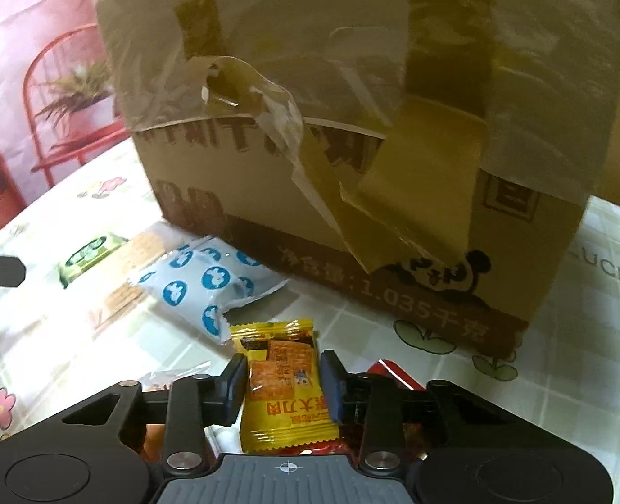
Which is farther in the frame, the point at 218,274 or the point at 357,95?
the point at 218,274

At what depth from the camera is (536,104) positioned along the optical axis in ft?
0.269

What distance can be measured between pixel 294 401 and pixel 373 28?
13.8cm

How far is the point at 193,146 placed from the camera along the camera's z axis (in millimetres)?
196

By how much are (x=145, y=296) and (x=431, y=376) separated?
0.201 m

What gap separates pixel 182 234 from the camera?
24.8 centimetres

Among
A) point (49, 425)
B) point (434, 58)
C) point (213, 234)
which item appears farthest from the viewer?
point (213, 234)

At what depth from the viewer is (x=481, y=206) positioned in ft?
0.386

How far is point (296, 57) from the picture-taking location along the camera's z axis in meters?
0.120

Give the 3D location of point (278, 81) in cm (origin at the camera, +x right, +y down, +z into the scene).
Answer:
(-1.2, -7.4, 13.1)

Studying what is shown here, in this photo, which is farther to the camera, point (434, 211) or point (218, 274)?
point (218, 274)

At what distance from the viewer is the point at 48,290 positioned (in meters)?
0.246

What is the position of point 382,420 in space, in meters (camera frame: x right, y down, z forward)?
(0.017, 0.038, 0.069)

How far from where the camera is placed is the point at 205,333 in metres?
0.180

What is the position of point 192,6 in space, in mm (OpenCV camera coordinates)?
(-53, -121, 123)

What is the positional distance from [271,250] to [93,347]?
145 millimetres

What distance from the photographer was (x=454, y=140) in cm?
9.4

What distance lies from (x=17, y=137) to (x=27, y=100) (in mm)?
116

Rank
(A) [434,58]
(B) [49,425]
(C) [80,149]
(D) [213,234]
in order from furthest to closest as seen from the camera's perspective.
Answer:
(C) [80,149]
(D) [213,234]
(A) [434,58]
(B) [49,425]

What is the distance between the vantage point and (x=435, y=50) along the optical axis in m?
0.091

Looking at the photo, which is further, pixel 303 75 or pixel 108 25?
pixel 108 25

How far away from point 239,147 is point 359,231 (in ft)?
0.372

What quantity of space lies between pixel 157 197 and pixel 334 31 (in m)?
0.222
